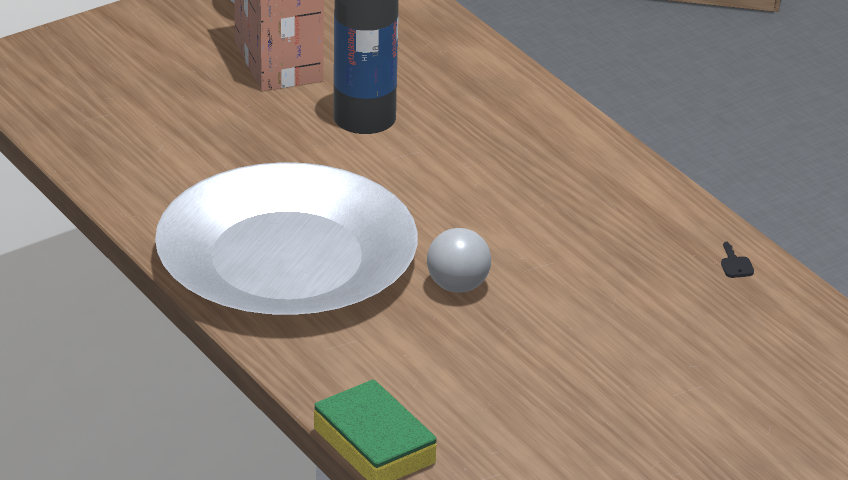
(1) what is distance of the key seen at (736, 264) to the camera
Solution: 265 cm
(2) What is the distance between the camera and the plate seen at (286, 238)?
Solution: 267 cm
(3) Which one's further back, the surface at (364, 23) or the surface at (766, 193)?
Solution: the surface at (766, 193)
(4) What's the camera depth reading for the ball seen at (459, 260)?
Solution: 257 cm
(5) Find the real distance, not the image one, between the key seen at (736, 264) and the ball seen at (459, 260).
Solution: 26 cm
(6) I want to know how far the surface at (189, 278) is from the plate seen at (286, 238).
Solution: 12 cm
